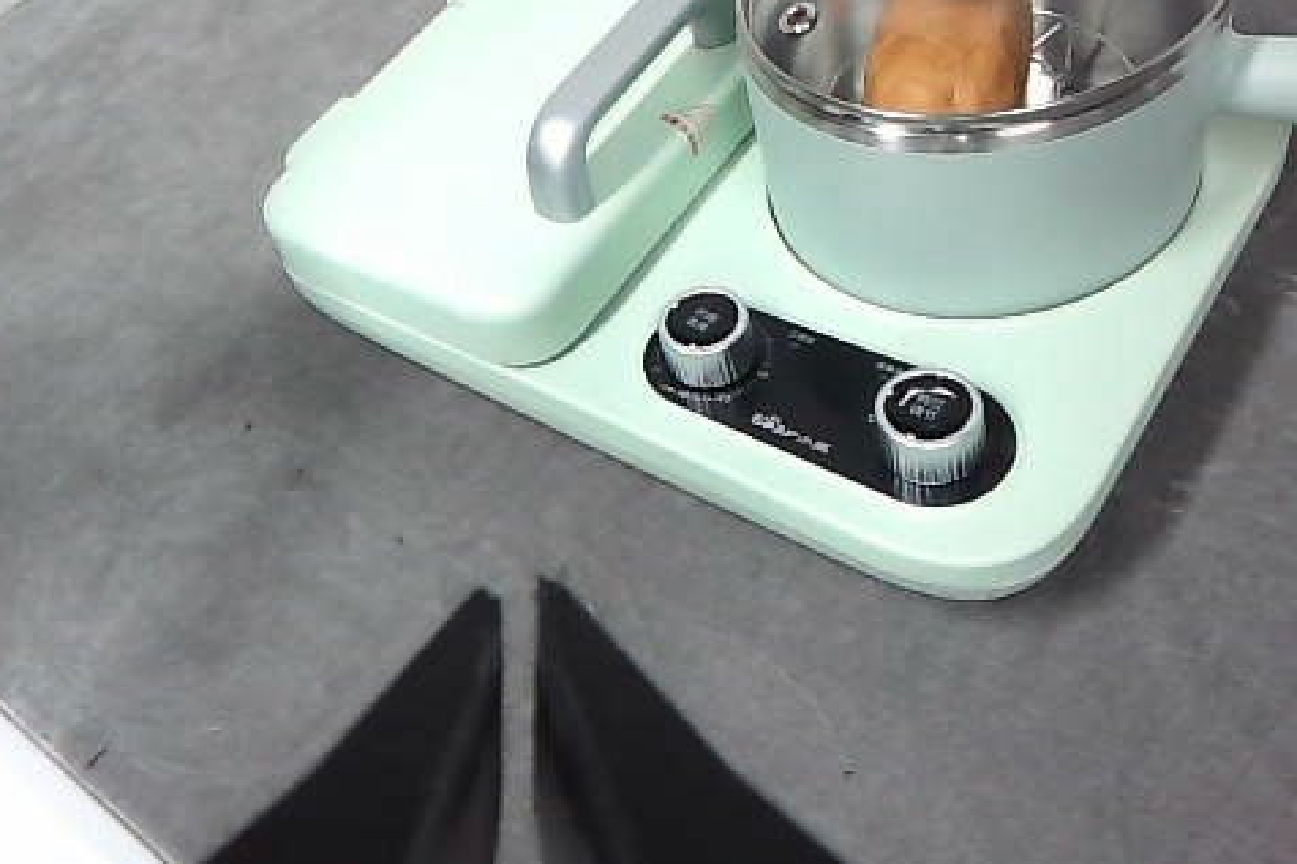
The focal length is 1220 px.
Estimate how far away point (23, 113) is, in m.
0.821
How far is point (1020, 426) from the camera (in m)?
0.399
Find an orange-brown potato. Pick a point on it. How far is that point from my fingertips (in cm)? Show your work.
Where the fingertips would meet: at (522, 628), depth ≈ 12.3 cm
Orange-brown potato: at (955, 31), depth ≈ 40.2 cm
Forward = object depth − fingertip depth = 40.2 − 12.3 = 27.9 cm
Right of the fingertips ≈ 14.3 cm
Down from the fingertips ≈ -12.8 cm
Distance = √(forward² + right² + down²) = √(27.9² + 14.3² + (-12.8)²) = 33.9 cm
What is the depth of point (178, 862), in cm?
44.5
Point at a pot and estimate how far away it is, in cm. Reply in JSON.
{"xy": [995, 213], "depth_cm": 39.0}
